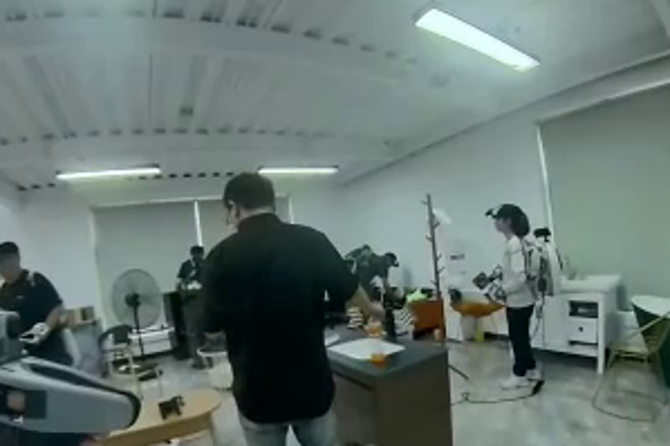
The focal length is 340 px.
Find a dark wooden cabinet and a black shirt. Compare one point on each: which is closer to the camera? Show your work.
Dark wooden cabinet: pixel (399, 393), depth ≈ 148.4 cm
Black shirt: pixel (272, 310), depth ≈ 108.8 cm
Depths: 108.8 < 148.4
Closer: black shirt
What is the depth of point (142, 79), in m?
2.244
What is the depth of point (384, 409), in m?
1.437
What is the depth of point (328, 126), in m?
3.975
